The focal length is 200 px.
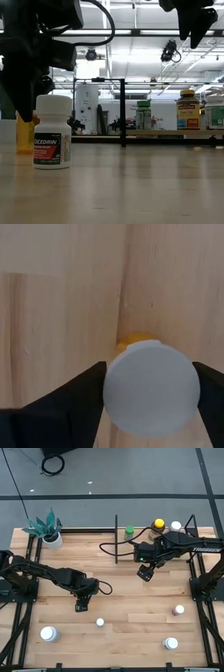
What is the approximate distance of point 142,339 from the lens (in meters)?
0.148

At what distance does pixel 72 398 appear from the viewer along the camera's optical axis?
0.067 meters

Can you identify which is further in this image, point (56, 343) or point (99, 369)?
point (56, 343)

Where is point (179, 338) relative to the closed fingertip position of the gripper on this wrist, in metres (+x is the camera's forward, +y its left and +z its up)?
(0.044, -0.030, 0.018)

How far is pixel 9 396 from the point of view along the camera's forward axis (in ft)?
0.545

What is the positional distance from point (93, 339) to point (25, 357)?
5.4cm

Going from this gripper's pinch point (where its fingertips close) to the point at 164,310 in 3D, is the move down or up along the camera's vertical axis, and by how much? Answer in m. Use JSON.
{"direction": "up", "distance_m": 0.039}

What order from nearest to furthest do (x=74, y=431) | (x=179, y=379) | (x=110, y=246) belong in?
(x=74, y=431) < (x=179, y=379) < (x=110, y=246)

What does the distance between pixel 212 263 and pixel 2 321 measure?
161 mm

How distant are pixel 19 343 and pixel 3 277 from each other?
4.9cm

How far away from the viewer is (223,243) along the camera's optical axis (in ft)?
0.457

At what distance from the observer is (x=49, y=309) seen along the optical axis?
15.4 cm

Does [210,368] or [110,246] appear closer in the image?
[210,368]

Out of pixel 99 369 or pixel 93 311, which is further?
pixel 93 311

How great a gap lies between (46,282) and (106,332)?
56 millimetres

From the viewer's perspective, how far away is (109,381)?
0.089 metres

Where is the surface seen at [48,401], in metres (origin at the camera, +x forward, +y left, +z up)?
(0.066, 0.020, -0.021)

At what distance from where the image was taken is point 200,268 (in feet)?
0.468

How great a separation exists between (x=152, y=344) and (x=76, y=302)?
0.083 meters

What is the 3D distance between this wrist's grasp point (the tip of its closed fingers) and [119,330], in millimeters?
54

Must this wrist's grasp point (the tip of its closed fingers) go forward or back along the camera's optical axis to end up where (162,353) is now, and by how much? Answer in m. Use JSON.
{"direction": "back", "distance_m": 0.022}

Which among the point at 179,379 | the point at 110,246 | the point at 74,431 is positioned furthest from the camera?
the point at 110,246

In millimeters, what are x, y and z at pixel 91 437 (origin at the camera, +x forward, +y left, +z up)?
(81, 8, -41)

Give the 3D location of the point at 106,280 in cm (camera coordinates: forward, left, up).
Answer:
(14.8, 0.3, 4.0)

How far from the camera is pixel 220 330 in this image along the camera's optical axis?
0.149 m

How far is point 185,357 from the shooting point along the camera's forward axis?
0.086 m

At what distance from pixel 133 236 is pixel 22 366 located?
0.419 ft
